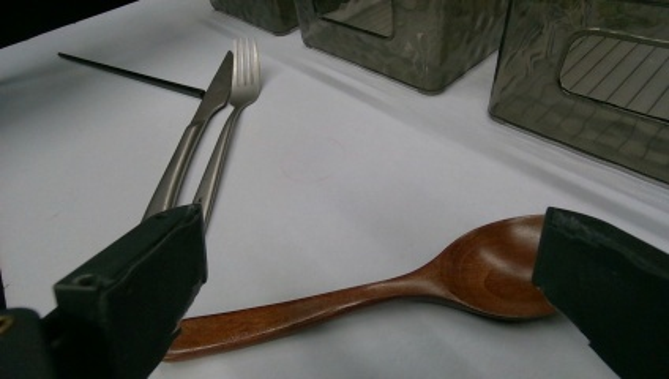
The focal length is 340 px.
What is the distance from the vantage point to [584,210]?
6.13 inches

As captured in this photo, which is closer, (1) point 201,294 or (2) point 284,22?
(1) point 201,294

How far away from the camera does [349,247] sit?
0.536 ft

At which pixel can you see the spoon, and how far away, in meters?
(474, 272), 0.140 meters

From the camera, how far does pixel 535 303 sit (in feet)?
0.42

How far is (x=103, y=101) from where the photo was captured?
0.30 metres

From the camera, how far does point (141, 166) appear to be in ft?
0.76

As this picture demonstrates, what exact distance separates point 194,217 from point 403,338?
94 mm

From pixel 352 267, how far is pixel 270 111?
0.14 metres

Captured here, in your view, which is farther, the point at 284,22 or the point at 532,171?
the point at 284,22

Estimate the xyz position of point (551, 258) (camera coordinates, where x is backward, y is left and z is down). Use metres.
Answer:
(-0.080, -0.052, 0.016)

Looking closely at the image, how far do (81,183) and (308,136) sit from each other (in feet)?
0.51

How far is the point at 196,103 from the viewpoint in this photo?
27.2 centimetres

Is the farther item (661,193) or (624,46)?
(624,46)

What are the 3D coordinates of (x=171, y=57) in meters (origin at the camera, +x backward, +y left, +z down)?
(-0.338, 0.161, -0.132)

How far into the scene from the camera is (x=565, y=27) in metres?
0.15

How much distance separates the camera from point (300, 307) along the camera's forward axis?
14.3 cm

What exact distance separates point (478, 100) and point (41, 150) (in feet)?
1.06
